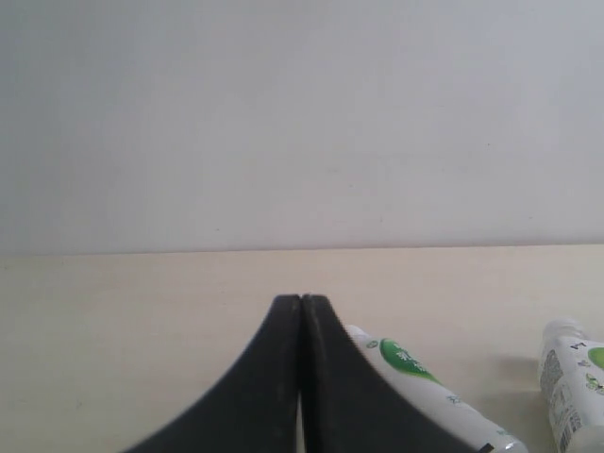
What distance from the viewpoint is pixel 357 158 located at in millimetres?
683

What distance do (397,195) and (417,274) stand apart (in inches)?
5.08

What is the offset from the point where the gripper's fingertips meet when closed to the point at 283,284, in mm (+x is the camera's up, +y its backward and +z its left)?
(-72, -493, 23)

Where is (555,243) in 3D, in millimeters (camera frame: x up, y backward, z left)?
(-62, -776, -422)

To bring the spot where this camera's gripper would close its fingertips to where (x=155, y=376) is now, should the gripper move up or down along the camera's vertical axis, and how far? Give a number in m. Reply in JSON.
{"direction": "down", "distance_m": 0.130}

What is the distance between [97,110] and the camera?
62.3cm

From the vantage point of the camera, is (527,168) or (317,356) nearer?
(317,356)

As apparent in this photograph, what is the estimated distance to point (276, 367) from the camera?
8.2 cm

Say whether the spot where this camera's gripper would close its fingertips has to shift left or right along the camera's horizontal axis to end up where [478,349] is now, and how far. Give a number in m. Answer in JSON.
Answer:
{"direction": "right", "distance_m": 0.185}

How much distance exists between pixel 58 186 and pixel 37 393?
12.80 inches

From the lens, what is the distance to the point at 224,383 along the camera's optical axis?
76 mm

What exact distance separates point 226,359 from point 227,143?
1.007ft

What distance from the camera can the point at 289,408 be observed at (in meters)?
0.070

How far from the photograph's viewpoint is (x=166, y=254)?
0.691 m

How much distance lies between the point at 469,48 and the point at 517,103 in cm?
11.3

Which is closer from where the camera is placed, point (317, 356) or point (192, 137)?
point (317, 356)

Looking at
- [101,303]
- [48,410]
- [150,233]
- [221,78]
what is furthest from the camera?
[150,233]

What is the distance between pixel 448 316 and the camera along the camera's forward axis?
547 millimetres

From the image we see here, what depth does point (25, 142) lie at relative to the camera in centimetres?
63.2

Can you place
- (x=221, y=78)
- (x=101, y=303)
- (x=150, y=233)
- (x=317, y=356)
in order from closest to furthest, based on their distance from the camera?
(x=317, y=356) → (x=101, y=303) → (x=221, y=78) → (x=150, y=233)

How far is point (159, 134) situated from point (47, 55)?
162 millimetres

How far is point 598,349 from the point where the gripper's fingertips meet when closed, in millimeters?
381

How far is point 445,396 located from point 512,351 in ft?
0.624

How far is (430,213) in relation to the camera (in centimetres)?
73.1

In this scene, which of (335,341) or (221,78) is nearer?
(335,341)

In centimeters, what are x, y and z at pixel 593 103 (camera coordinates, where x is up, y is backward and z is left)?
(14.9, -68.5, -42.7)

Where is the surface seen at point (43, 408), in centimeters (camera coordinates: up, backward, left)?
(-17.4, -40.3, 22.0)
